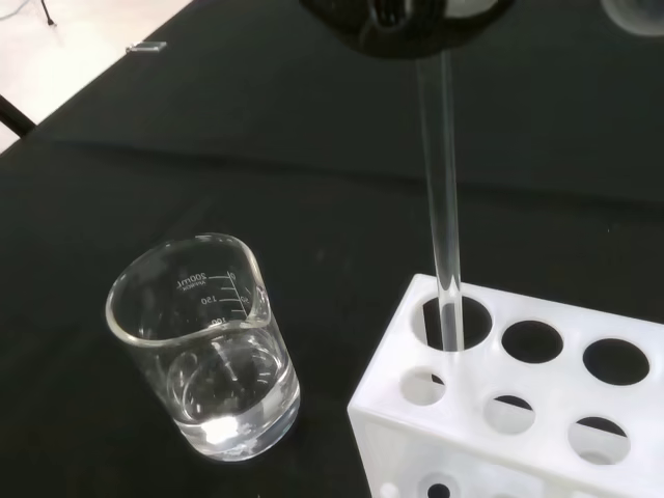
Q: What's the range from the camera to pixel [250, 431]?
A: Approximately 30.9cm.
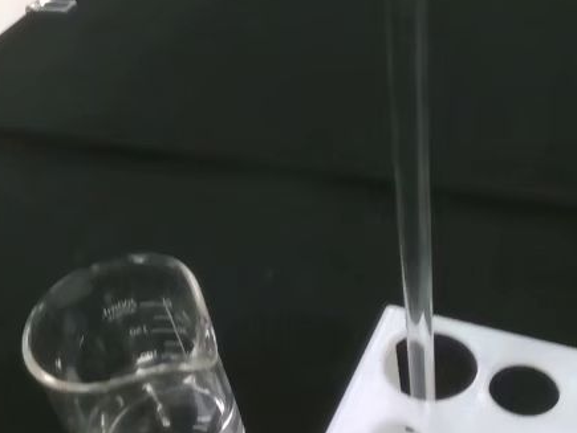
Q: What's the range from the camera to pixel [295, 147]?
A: Approximately 52.8cm.
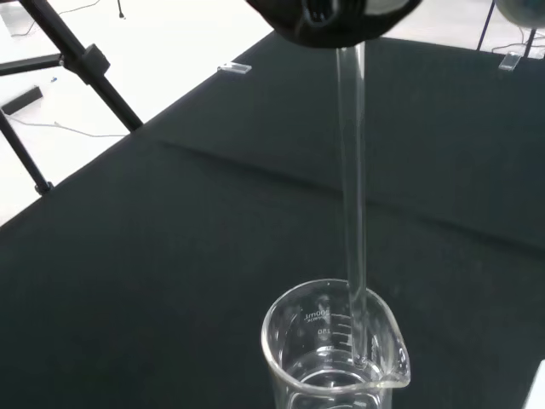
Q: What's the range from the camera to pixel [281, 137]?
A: Approximately 57.5cm.
